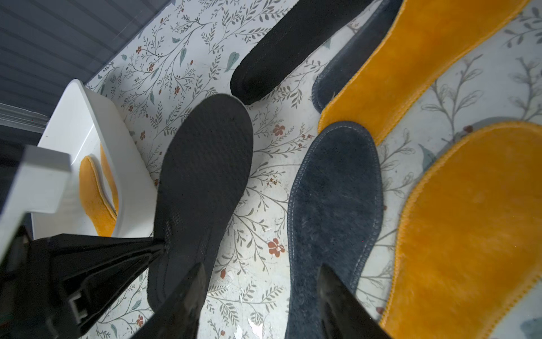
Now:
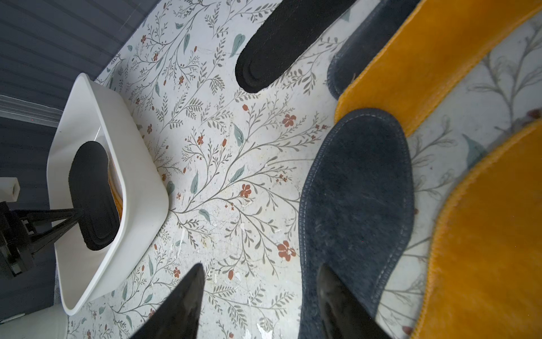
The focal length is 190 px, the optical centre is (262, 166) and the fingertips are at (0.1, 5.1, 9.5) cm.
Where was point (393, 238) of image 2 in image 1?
[367, 230]
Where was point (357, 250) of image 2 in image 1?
[338, 242]
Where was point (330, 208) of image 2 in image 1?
[315, 207]
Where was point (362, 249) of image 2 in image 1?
[342, 242]
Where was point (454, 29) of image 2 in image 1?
[409, 61]
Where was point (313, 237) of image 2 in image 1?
[300, 232]
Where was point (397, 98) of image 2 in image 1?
[368, 113]
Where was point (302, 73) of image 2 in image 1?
[290, 89]
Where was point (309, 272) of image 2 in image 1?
[297, 265]
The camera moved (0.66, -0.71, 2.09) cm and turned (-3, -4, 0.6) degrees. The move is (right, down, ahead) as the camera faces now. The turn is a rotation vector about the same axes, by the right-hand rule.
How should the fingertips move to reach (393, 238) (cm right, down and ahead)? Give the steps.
Same point in image 1: (367, 230)
Lens distortion: small
Without the rotation = (367, 230) rotated by (3, 4, -0.6) degrees = (384, 220)
Shift in y = 220 - 238 = -18 px
Pixels from centre = 220 - 166 = 54 px
Depth = (focal length * move down - pixels from centre * move ahead) / shift = (190 * (-0.71) - 54 * 2.09) / (-18) = (-134.9 - 112.86) / (-18) = -247.76 / (-18) = 13.8 cm
Right of the camera ~ 9.5 cm
Down from the camera ~ 4.9 cm
From the fingertips = (right, down, depth) - fingertips = (9.5, 4.9, 13.8) - (0.1, 5.1, 9.5) = (9.4, -0.2, 4.3) cm
Is that point where the fingertips would close? no
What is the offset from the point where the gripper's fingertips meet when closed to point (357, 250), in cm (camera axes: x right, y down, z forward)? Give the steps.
Same point in image 1: (338, 242)
Lens distortion: small
Without the rotation = (338, 242) rotated by (3, 4, -0.6) degrees = (353, 232)
Shift in y = 232 - 250 = -18 px
Pixels from centre = 232 - 166 = 66 px
Depth = (focal length * move down - pixels from centre * move ahead) / shift = (190 * (-0.71) - 66 * 2.09) / (-18) = (-134.9 - 137.94) / (-18) = -272.84 / (-18) = 15.2 cm
Right of the camera ~ 7.6 cm
Down from the camera ~ 6.3 cm
From the fingertips = (right, down, depth) - fingertips = (7.6, 6.3, 15.2) - (0.1, 5.1, 9.5) = (7.5, 1.2, 5.7) cm
Is that point where the fingertips would close? no
